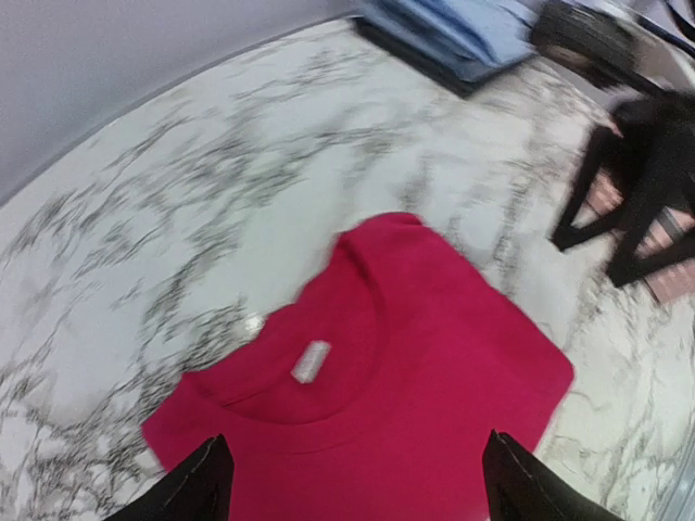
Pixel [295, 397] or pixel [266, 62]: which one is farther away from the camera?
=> Pixel [266, 62]
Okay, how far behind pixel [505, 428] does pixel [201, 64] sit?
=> 16.2 centimetres
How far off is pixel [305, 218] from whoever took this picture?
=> 30.7 centimetres
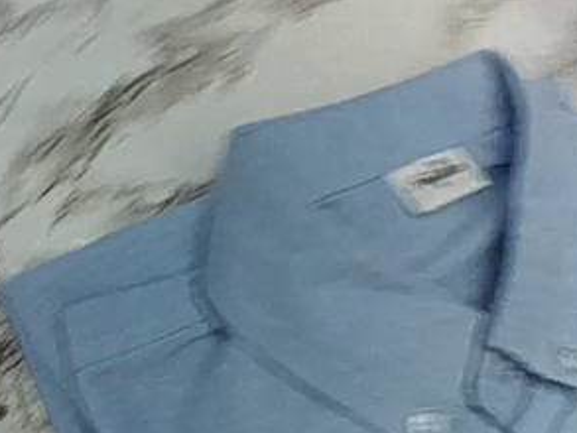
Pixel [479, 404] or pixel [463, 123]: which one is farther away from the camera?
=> Pixel [463, 123]
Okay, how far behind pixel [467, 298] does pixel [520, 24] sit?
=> 10.3 centimetres
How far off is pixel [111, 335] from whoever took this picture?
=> 20.3 centimetres
